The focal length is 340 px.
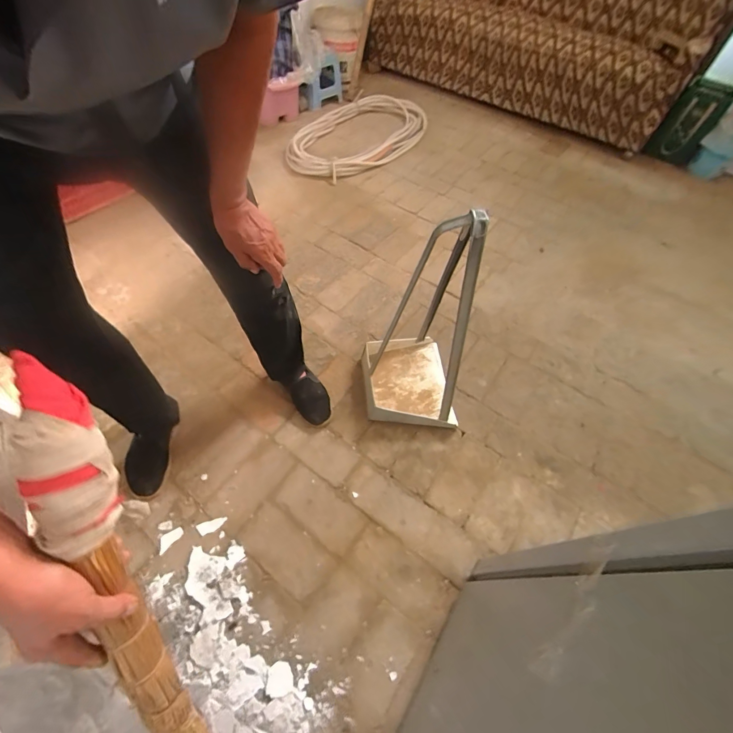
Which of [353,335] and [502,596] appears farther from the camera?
[353,335]

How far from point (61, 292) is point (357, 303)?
862 millimetres

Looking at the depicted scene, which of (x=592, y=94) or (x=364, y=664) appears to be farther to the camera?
(x=592, y=94)

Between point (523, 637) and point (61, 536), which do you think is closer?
point (61, 536)

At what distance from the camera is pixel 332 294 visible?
1.28 metres

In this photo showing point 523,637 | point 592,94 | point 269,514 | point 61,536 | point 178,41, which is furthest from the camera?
point 592,94

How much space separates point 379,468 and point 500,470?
0.34 metres

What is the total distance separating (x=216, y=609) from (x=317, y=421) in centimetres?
47.4

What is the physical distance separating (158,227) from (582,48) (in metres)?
2.40

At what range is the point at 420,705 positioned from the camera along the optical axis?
705mm

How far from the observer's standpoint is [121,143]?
398mm

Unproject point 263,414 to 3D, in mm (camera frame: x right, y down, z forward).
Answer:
(-306, 142, 1005)

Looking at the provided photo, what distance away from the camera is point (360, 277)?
133.8 centimetres

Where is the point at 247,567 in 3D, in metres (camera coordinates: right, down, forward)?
(-0.277, 0.468, 0.787)

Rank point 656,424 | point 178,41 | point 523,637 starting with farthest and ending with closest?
point 656,424 > point 523,637 > point 178,41

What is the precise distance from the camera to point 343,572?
31.56 inches

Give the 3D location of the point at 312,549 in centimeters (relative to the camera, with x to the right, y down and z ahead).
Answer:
(-13.2, 44.6, 82.2)

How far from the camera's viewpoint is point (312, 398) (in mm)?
977

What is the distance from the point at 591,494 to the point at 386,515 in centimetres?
57.2

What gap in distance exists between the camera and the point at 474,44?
6.843ft

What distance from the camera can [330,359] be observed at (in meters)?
1.12

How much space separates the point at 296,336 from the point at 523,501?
2.459 ft

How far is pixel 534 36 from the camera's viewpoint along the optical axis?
194.5 centimetres
